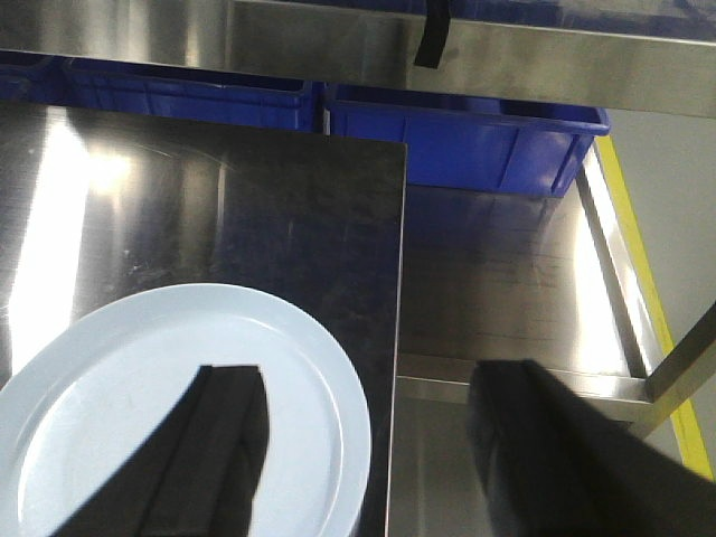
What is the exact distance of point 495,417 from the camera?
0.094m

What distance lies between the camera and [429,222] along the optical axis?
1.041 m

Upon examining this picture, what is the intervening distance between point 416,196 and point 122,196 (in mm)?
745

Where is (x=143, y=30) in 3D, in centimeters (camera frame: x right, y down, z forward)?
(-16.5, -16.9, 42.5)

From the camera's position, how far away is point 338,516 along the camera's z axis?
0.849 ft

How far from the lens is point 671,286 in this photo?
1.384 meters

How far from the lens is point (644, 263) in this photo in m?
1.433

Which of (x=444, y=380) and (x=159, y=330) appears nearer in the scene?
(x=159, y=330)

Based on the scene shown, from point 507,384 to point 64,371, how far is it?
0.881ft

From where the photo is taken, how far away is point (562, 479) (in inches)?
3.23

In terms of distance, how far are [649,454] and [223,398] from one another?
63 mm

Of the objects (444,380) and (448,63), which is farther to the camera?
(444,380)

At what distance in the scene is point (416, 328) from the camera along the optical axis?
0.872 m

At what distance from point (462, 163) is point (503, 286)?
25.6 cm

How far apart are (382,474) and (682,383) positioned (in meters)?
0.605

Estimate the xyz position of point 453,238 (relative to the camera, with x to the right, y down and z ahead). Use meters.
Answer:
(0.168, -0.027, 1.012)

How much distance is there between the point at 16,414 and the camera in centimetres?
27.3

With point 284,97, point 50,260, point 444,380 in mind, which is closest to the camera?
point 50,260

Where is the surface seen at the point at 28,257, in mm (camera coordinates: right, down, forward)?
(-213, 2, 360)

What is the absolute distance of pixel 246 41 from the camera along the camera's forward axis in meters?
0.425

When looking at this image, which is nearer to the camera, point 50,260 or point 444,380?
point 50,260

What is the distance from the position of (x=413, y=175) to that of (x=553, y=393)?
3.296 ft

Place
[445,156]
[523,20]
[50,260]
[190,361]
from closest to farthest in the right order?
[190,361]
[50,260]
[523,20]
[445,156]
